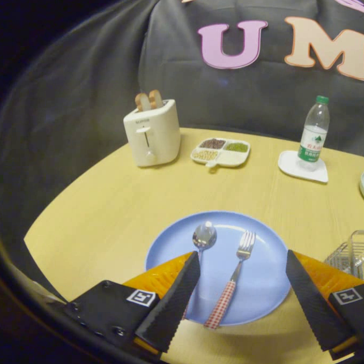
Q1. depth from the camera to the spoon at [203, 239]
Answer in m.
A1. It's roughly 0.267 m from the lens.

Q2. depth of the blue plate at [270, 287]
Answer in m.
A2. It's roughly 0.174 m from the lens.

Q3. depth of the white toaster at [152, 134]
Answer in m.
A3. It's roughly 0.438 m from the lens.

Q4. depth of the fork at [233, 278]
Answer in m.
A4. It's roughly 0.201 m from the lens.

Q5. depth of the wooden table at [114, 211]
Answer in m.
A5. It's roughly 0.371 m from the lens.

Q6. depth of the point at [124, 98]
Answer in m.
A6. It's roughly 0.739 m from the lens.

